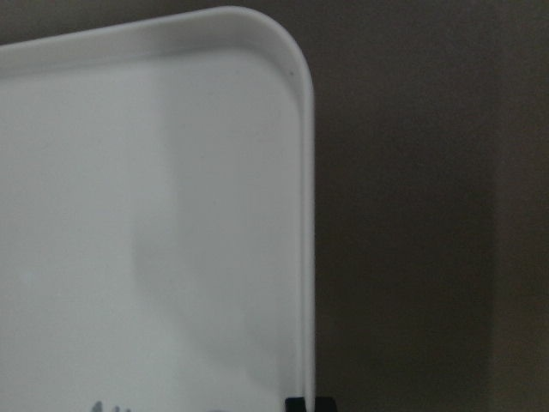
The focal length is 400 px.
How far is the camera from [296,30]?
18.3 cm

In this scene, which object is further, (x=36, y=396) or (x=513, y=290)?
(x=36, y=396)

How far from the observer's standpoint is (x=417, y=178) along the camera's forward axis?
6.93 inches

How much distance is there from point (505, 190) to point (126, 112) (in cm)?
16.9

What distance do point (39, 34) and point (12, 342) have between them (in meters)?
0.171

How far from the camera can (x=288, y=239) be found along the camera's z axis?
16.3 centimetres

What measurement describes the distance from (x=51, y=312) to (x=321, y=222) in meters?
0.139

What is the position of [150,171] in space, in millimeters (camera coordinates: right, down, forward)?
(-56, -15, 176)

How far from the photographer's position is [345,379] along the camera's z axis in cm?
19.3

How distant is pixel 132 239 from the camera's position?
180 millimetres

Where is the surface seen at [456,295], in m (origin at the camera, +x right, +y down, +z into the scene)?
(0.080, 0.040, 0.176)

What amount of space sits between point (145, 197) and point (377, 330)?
0.123 metres

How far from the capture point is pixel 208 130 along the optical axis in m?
0.170

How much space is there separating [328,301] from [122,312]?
9.6cm

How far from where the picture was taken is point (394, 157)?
17.8cm

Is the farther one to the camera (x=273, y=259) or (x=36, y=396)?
(x=36, y=396)

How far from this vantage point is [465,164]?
0.558 ft

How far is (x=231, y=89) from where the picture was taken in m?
0.168

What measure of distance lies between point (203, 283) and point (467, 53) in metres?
0.148

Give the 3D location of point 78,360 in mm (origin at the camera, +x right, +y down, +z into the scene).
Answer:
(-95, 75, 191)
